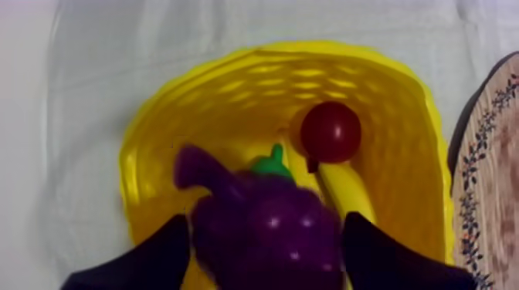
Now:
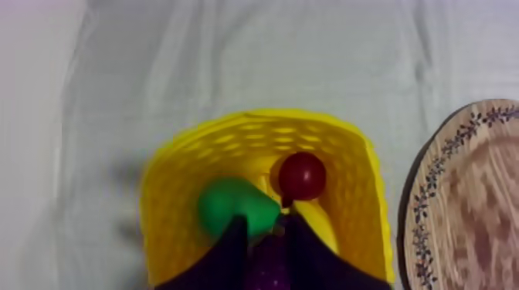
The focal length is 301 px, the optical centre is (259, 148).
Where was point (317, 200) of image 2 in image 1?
[349, 162]
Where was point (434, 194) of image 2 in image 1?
[484, 156]
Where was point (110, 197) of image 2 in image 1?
[103, 167]
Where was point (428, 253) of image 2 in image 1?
[475, 226]
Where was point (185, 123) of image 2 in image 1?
[184, 72]
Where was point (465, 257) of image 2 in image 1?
[512, 230]
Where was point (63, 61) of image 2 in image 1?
[46, 19]
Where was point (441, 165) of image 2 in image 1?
[492, 121]
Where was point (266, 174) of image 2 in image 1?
[285, 130]
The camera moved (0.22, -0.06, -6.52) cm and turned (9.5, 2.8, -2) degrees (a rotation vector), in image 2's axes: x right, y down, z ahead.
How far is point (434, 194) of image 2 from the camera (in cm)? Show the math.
In image 1: (484, 156)
Lens distortion: too large to triangulate
Depth ≈ 29.3 cm
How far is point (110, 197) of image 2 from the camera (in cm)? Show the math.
In image 1: (103, 167)
Lens distortion: too large to triangulate
Depth ≈ 35.3 cm
